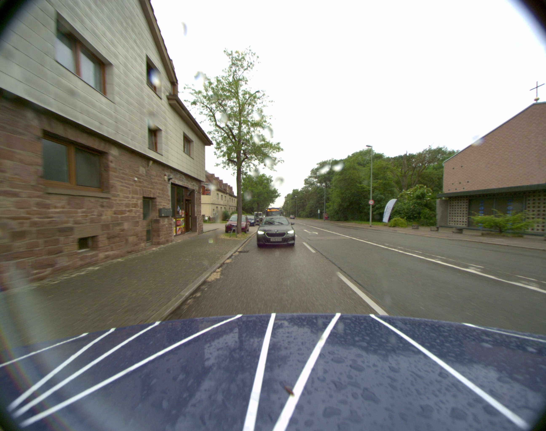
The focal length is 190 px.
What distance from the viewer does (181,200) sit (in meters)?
13.2

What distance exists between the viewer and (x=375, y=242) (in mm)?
10614

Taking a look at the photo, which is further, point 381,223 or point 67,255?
point 381,223

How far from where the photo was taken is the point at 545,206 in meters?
14.9

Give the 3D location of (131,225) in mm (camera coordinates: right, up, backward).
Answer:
(-4873, -286, -6564)

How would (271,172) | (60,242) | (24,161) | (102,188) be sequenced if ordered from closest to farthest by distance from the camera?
1. (24,161)
2. (60,242)
3. (102,188)
4. (271,172)

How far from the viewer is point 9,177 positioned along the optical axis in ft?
11.6

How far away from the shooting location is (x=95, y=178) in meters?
5.53

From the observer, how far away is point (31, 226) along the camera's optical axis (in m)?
3.86

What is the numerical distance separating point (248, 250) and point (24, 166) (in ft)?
23.5

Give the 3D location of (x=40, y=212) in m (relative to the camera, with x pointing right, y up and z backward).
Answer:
(-4.87, 0.10, -4.00)

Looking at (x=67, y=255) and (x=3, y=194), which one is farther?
(x=67, y=255)

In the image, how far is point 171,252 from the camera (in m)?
7.80

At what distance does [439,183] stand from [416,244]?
41.4 metres

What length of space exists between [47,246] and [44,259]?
0.87ft

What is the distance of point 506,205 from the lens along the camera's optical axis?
17489 mm

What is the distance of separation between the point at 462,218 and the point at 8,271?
31300 millimetres

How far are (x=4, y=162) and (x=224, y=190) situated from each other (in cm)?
4037

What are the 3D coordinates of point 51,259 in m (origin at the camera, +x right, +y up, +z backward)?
(-4.75, -0.89, -4.09)

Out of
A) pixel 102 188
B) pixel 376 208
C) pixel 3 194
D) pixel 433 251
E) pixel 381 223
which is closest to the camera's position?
pixel 3 194

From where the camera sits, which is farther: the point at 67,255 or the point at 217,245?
the point at 217,245

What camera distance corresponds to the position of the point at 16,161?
363 cm

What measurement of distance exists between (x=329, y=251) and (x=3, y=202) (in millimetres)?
9029
